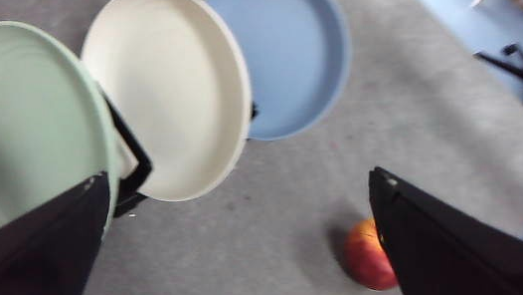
1. Between the apple and the image centre, which has the larger pixel x-coordinate, the centre or the object?
the object
2. Hand placement for shoving the apple toward the gripper: right or left side of it, from the camera's view?
right
